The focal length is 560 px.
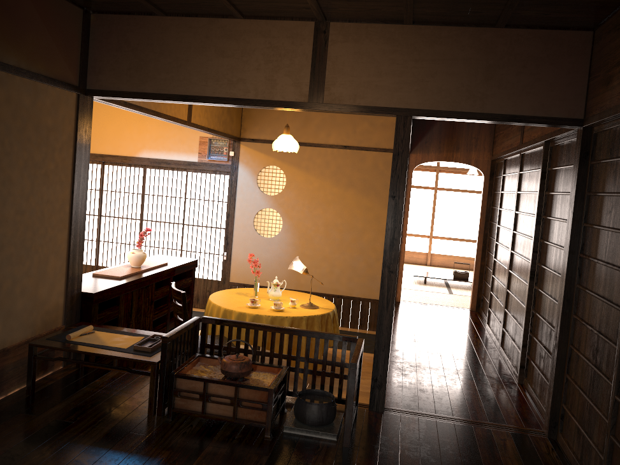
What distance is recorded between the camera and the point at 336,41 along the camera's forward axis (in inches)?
148

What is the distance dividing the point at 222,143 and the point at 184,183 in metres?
2.45

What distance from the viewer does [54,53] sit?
12.1 feet

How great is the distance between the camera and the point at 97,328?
13.3ft

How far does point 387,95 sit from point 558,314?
1810 millimetres

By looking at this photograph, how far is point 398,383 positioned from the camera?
4.48 meters

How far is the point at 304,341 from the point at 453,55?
2.91 meters

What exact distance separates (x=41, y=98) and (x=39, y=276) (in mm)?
1183

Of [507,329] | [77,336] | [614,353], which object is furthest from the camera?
[507,329]

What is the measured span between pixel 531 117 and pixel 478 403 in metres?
2.09

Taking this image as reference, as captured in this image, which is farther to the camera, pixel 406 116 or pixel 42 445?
pixel 406 116

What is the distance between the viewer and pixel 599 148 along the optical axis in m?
3.40

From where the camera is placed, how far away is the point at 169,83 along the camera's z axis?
3971mm

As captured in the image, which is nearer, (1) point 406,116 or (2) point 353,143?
(1) point 406,116

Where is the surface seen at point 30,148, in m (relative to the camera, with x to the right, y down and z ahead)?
(-1.78, -0.54, 3.58)

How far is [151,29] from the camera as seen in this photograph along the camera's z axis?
397 centimetres

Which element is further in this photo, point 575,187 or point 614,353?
point 575,187

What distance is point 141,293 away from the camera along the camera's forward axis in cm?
515

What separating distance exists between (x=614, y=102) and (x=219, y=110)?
486 cm

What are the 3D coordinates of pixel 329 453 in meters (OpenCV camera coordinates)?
(0.11, 1.24, 3.22)

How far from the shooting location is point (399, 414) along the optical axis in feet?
12.7

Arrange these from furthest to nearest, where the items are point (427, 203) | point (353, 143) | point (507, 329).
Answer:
point (427, 203)
point (353, 143)
point (507, 329)

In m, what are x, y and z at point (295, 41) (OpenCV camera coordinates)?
(-0.10, -1.30, 3.80)
